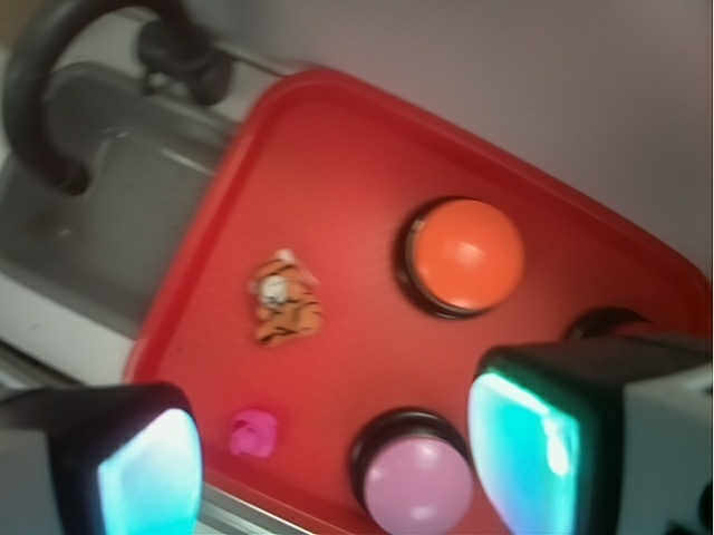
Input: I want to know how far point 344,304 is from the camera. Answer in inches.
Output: Close to 10.2 inches.
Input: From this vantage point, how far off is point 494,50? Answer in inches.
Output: Estimated at 7.6 inches.
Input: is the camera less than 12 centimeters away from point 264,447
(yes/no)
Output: No.
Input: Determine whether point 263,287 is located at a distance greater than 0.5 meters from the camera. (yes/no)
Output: No.
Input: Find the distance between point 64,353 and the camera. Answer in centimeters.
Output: About 25.6 centimeters.
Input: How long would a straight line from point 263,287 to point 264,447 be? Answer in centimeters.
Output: Approximately 10.8 centimeters.
